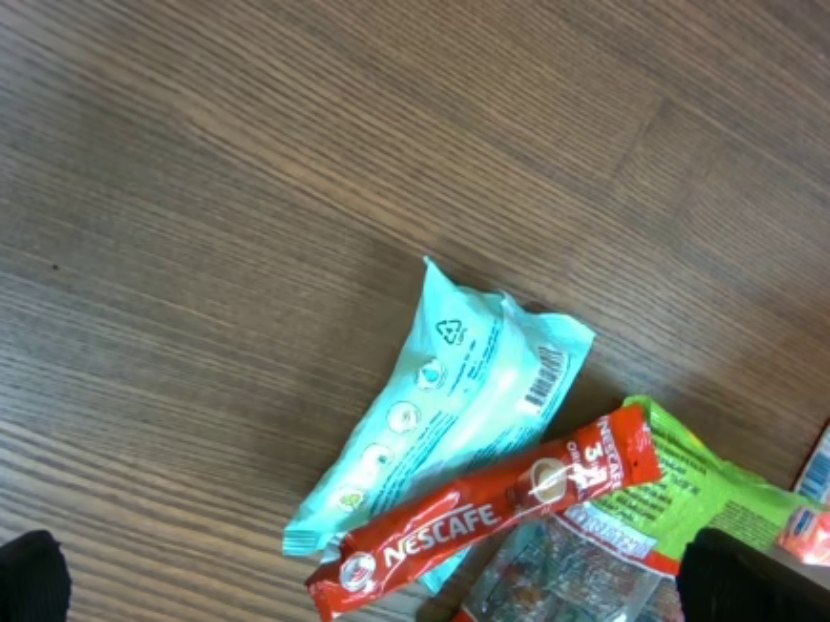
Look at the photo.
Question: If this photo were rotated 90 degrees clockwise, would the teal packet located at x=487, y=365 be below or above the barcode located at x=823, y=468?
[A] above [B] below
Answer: A

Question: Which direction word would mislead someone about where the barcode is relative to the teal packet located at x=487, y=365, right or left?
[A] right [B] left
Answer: B

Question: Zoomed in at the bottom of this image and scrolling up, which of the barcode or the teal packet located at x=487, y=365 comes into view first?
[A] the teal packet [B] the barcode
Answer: B

